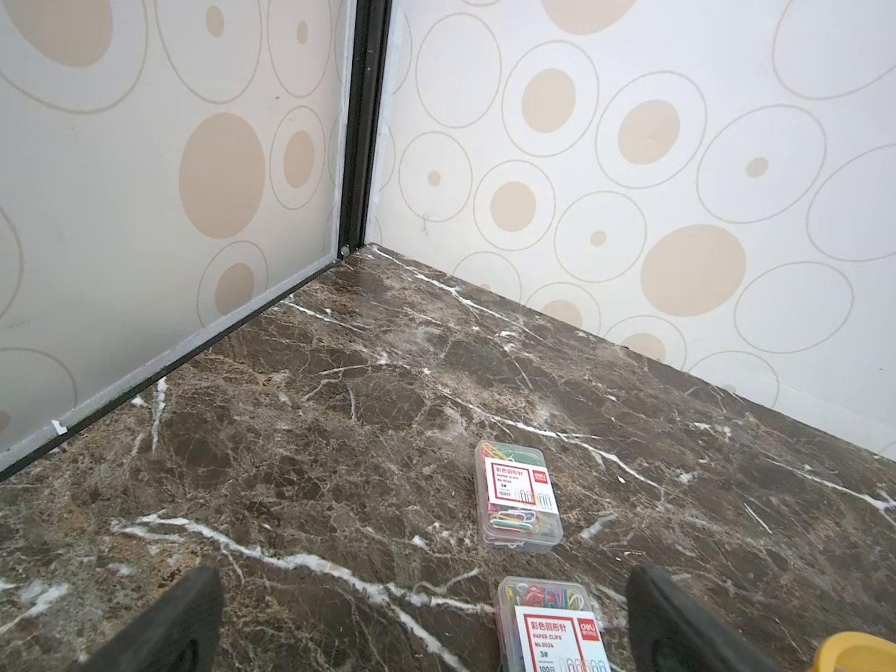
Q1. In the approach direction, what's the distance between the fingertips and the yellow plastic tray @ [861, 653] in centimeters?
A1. 5.4 cm from the fingertips.

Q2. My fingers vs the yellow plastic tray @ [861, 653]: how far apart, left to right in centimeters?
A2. Estimate: 21.8 cm right.

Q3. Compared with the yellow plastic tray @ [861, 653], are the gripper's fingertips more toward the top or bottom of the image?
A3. The gripper's fingertips are nearer the top of the image than the yellow plastic tray @ [861, 653].

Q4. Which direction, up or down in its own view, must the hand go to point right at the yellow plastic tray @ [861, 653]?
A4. Shift down.

